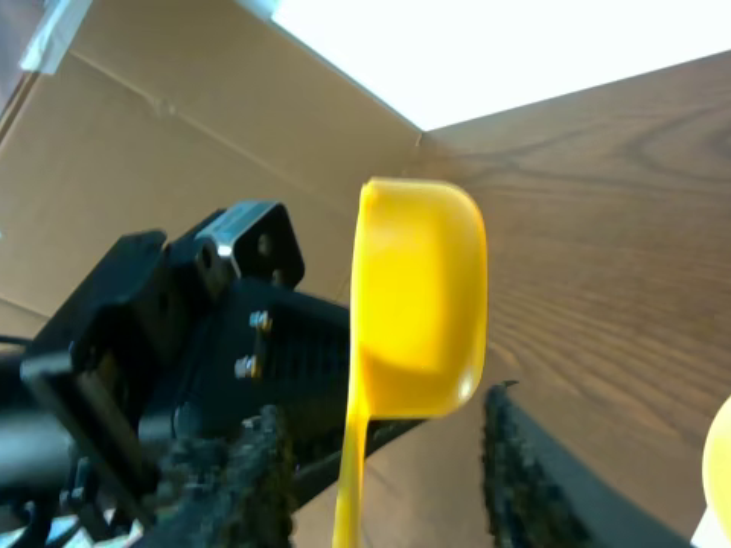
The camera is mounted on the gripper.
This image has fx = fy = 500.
How far is the spot at (213, 279) from me, looking through this camera?
=> 16.2 centimetres
Where along the depth axis is the spot at (121, 54), counting from the camera?
=> 78.3 centimetres
Tell me how far into the scene the spot at (437, 437) sits, measured from the camera.
=> 54.3 centimetres
From the camera's point of view, which is nearer: the spot at (209, 497) or the spot at (60, 378)?
=> the spot at (209, 497)
How far off is the spot at (60, 378) from the spot at (209, 497)?
=> 6.7 centimetres
